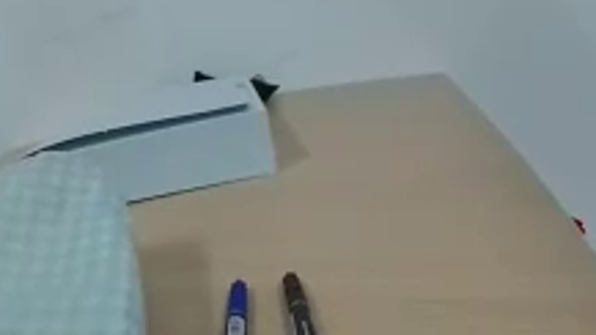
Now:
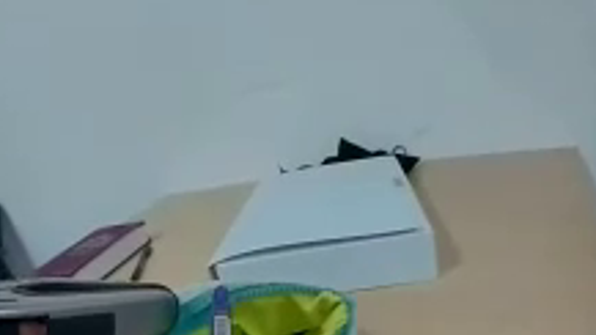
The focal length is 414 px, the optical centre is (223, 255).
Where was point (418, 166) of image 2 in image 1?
[277, 93]
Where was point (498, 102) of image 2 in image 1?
[362, 28]
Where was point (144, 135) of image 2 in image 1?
out of view
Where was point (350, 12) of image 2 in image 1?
out of view
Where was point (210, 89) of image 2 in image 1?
[59, 23]
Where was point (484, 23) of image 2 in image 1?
out of view
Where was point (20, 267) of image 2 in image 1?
out of view
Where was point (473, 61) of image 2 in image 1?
out of view
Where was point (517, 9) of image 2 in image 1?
out of view
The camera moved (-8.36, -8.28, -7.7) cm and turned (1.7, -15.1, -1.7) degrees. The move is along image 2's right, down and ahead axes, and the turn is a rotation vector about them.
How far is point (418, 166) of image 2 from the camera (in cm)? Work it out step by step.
In image 1: (277, 93)
Lens distortion: too large to triangulate
Depth ~ 73.1 cm
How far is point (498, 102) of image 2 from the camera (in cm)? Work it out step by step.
In image 1: (362, 28)
Lens distortion: too large to triangulate
Depth ~ 62.5 cm
